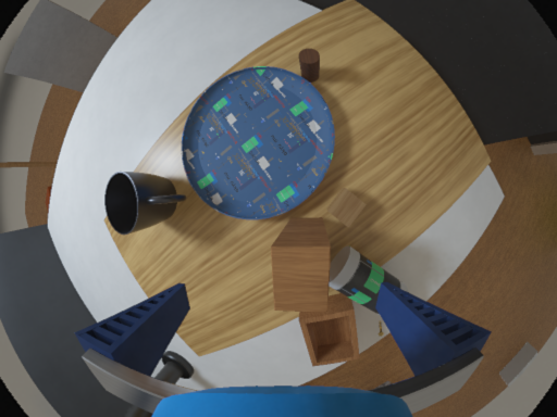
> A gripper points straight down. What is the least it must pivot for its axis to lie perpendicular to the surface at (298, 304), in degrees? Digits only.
0
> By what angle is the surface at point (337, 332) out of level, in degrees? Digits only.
0
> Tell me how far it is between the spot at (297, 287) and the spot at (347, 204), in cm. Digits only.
12.8
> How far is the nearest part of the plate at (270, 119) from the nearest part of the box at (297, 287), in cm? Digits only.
1.1
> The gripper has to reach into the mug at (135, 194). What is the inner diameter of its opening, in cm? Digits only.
8.4
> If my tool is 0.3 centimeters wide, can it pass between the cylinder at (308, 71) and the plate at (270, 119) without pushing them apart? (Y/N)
Y.
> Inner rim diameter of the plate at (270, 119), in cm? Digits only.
21.4
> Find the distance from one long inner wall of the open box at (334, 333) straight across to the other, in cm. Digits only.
5.7
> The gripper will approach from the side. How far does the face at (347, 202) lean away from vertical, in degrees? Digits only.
90
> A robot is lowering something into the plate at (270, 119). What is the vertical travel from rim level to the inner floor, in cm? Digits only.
1.6
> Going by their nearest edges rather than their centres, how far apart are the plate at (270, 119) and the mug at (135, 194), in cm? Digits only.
1.4
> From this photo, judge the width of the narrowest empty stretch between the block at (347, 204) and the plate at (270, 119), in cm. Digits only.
2.7
